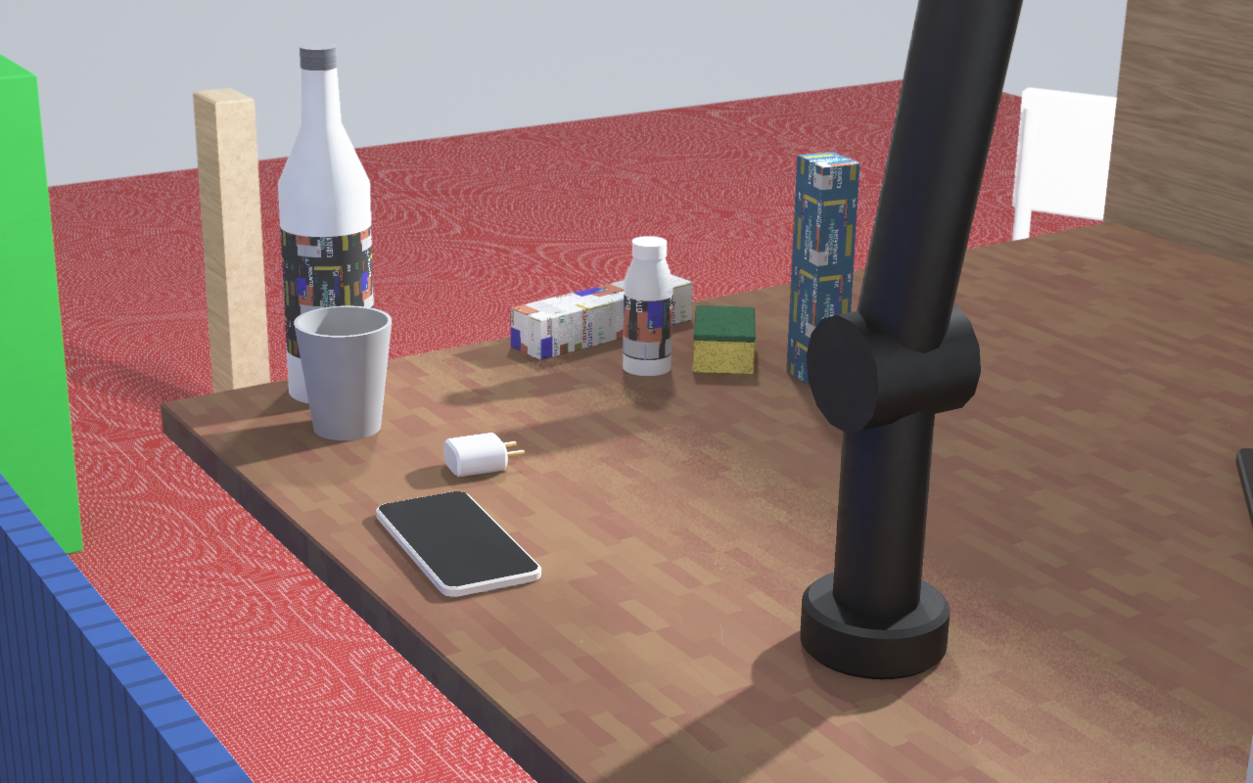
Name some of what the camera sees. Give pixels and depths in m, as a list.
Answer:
- phone [457,544]: 1.327 m
- plug [478,454]: 1.451 m

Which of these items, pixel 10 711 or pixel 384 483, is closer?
pixel 10 711

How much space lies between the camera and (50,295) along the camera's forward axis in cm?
322.4

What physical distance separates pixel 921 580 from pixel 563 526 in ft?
0.939

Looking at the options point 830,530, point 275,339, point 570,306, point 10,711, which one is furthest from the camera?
point 275,339

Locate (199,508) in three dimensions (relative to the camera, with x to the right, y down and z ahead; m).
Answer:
(-0.824, 0.226, 3.592)

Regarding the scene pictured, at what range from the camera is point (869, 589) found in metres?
1.170

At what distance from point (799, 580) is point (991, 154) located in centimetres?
531.7

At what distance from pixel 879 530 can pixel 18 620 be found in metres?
0.511

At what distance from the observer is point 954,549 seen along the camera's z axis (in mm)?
1351

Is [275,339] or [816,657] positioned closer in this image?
[816,657]

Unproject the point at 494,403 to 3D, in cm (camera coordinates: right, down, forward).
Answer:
(-11.4, 1.1, 160.8)

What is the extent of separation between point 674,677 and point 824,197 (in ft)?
1.852

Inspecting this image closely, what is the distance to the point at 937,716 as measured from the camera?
3.713 feet

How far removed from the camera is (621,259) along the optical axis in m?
5.173

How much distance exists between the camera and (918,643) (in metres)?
1.166

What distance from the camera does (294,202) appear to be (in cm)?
153.9

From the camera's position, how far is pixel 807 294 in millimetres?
1639
